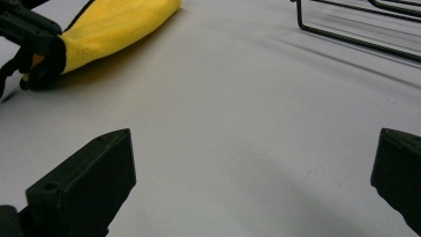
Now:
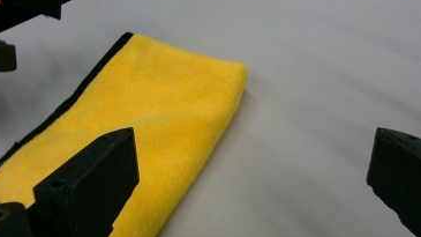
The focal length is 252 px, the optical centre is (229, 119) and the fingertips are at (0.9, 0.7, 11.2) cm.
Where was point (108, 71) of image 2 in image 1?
[92, 9]
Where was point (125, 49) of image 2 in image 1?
out of view
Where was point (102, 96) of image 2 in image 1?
[87, 20]
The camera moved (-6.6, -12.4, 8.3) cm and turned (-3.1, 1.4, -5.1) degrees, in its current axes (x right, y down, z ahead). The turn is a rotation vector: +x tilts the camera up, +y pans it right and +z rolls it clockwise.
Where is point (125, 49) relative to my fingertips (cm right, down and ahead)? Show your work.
In image 1: out of view, so can't triangulate
Depth by eye ~ 25.4 cm
Right of the camera ~ -10.6 cm
Down from the camera ~ -7.2 cm
From the fingertips = (right, down, depth) - fingertips = (-10.6, -7.2, 25.4) - (0.9, 0.7, 11.2) = (-11.5, -7.9, 14.2) cm
Between the fingers? no
